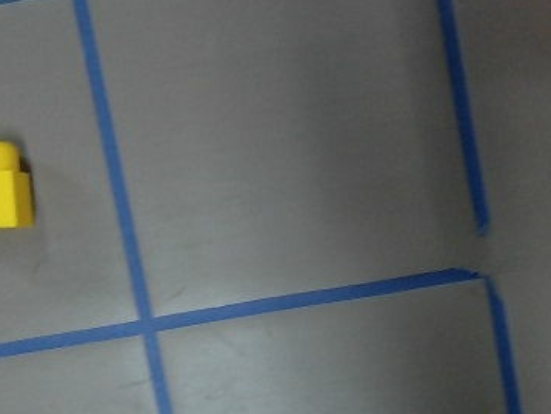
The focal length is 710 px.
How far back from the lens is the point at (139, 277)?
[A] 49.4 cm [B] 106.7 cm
A
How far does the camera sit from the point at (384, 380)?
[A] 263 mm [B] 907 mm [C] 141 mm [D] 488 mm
D
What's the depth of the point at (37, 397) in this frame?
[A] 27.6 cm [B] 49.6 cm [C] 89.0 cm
B
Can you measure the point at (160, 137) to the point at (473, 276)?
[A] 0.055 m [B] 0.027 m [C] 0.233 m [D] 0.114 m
C
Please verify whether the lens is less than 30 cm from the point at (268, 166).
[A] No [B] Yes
A
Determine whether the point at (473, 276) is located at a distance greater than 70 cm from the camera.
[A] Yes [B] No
B
